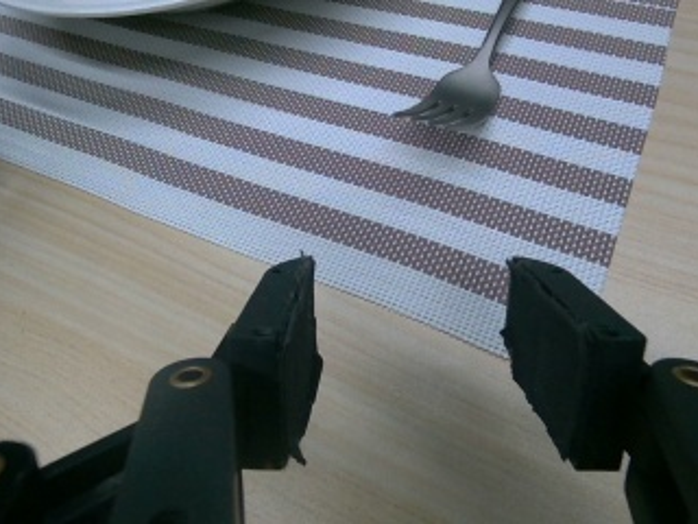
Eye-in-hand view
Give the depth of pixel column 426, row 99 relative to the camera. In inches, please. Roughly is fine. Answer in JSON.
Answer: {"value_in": 7}
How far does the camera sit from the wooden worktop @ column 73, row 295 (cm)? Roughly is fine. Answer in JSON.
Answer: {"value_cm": 16}
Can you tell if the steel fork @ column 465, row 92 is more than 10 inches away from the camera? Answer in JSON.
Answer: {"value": false}
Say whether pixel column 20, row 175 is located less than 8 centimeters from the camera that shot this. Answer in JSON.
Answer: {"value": false}
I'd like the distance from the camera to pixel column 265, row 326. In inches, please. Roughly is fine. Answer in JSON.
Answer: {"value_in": 3}
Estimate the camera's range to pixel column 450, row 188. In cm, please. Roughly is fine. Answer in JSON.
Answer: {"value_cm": 15}
